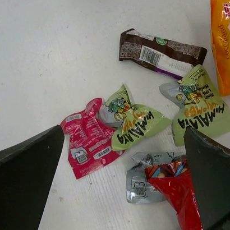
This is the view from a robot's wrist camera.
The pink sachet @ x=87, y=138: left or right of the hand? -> Left.
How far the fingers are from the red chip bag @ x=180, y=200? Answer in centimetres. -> 12.4 centimetres.
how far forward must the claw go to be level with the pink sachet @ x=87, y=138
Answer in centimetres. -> 8.0 centimetres.
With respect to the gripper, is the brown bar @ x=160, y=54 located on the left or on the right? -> Right.
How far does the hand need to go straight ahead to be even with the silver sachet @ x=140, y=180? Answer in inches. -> 1.2 inches.
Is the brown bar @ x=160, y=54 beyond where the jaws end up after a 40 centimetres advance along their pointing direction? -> No.
